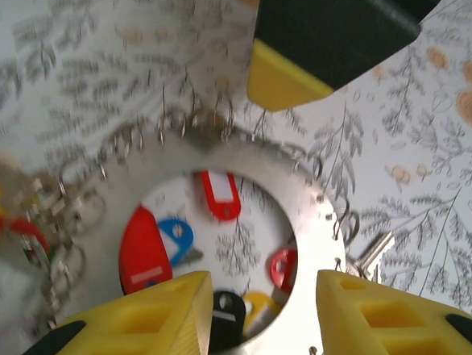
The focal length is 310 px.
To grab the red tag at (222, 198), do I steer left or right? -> The answer is left.
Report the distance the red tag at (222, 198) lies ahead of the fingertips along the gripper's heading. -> Still 0.077 m.
